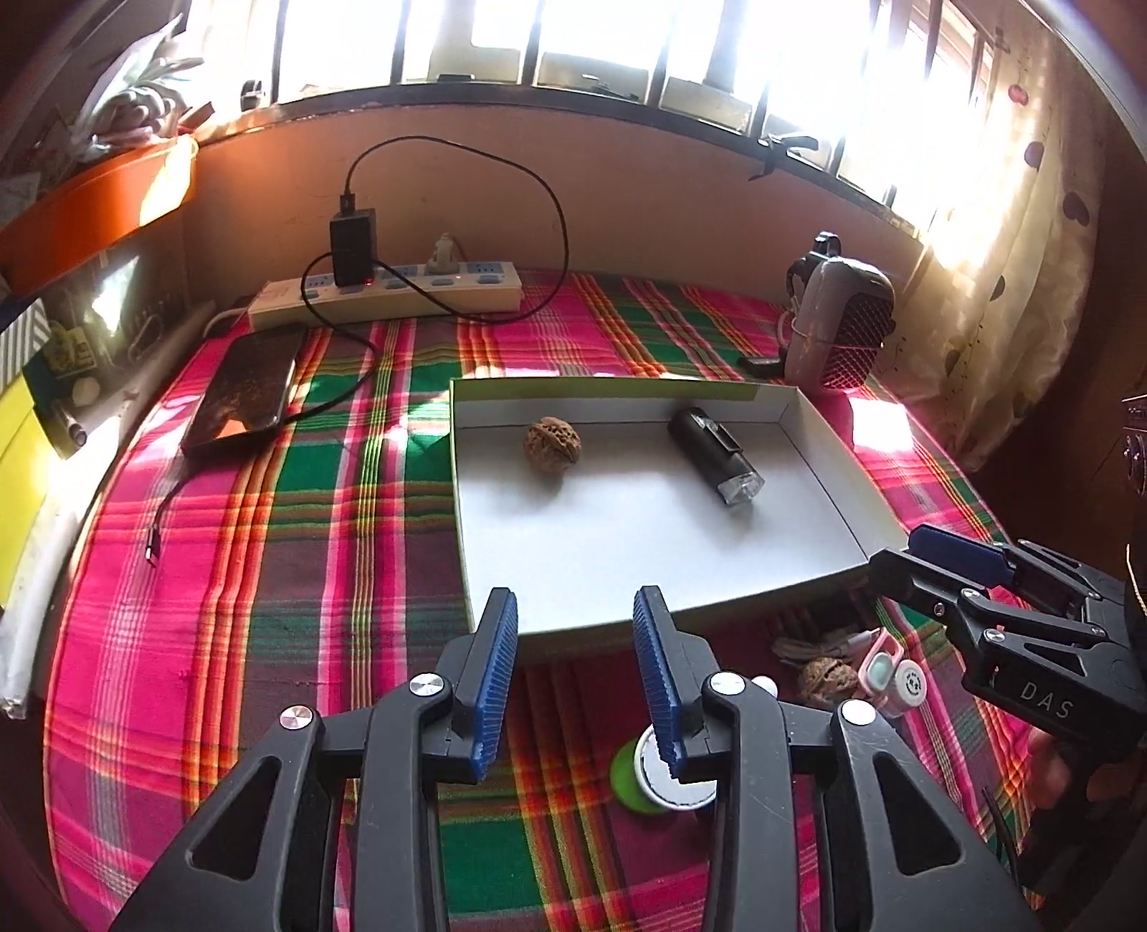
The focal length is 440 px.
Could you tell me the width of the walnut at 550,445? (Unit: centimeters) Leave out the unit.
2.9
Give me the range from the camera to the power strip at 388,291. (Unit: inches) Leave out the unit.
12.9
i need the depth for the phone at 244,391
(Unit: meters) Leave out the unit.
0.233
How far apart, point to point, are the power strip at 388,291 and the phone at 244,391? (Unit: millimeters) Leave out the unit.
153
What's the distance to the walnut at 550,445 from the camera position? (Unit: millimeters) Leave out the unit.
222
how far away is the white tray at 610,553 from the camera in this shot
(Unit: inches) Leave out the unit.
8.2
